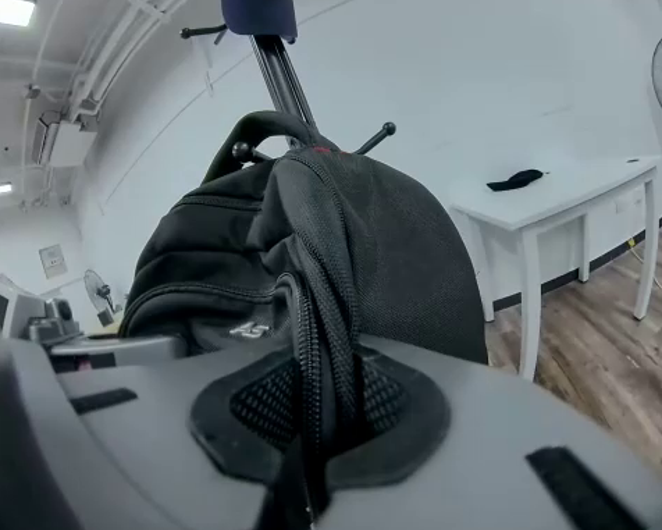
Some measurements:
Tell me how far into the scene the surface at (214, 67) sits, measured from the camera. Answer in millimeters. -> 1020 mm
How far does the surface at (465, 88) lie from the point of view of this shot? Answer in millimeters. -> 759 mm
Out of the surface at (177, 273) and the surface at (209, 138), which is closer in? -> The surface at (177, 273)
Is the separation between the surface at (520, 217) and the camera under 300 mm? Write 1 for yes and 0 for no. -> 0
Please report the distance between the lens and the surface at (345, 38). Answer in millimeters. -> 797 mm
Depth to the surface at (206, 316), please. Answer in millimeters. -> 151 mm
